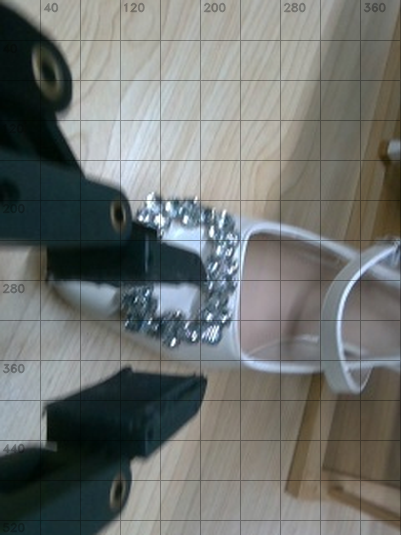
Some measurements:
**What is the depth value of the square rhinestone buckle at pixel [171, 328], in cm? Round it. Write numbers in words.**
Thirteen centimetres

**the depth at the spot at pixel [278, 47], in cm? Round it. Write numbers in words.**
Twenty-four centimetres

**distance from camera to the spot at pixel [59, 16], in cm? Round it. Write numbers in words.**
Fifteen centimetres

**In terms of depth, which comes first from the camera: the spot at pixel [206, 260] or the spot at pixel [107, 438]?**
The spot at pixel [107, 438]

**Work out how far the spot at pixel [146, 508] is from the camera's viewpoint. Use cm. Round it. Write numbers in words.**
Sixteen centimetres

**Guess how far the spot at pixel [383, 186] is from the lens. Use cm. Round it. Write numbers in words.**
Thirty-two centimetres

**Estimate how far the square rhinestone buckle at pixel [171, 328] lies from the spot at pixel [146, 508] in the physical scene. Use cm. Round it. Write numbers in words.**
Ten centimetres

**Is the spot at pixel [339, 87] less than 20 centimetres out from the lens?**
No

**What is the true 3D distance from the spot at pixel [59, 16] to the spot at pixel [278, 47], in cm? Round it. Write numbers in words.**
Fourteen centimetres

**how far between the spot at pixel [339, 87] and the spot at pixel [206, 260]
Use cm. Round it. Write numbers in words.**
Twenty-three centimetres

